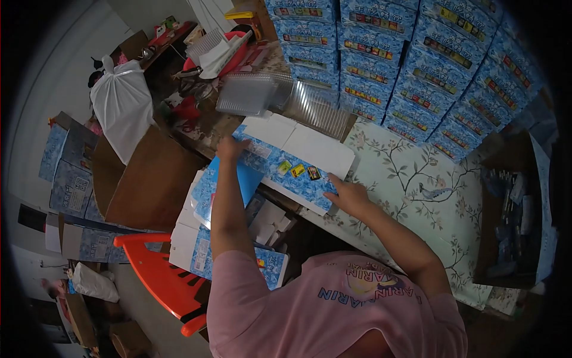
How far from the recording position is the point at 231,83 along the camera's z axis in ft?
1.985

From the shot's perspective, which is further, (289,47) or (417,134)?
(417,134)

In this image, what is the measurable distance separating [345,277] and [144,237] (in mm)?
812

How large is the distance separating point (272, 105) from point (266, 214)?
1.294ft

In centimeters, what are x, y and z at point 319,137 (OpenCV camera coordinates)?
(11.0, -15.0, 55.7)

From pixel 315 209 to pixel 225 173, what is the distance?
0.822ft

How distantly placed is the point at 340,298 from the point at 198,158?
73.8 cm

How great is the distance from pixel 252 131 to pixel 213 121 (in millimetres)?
224

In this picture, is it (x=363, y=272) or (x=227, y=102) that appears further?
(x=227, y=102)

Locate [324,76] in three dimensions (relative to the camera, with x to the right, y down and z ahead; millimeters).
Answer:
(117, -317, 458)

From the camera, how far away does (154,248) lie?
1160mm

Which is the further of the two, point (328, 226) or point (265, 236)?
point (265, 236)

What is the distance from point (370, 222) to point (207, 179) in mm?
486

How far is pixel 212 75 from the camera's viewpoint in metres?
0.589

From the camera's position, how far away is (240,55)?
0.720 m

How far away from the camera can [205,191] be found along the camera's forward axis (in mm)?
545

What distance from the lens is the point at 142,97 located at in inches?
17.01

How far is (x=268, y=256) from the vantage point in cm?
57.7

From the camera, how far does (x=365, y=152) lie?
1.747 ft

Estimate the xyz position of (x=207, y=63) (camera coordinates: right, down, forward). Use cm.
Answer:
(-32.5, -51.4, 60.2)

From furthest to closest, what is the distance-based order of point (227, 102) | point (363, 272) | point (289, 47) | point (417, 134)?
point (227, 102)
point (417, 134)
point (289, 47)
point (363, 272)

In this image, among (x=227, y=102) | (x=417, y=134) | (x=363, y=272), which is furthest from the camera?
(x=227, y=102)

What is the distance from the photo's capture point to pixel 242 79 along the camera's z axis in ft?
1.950
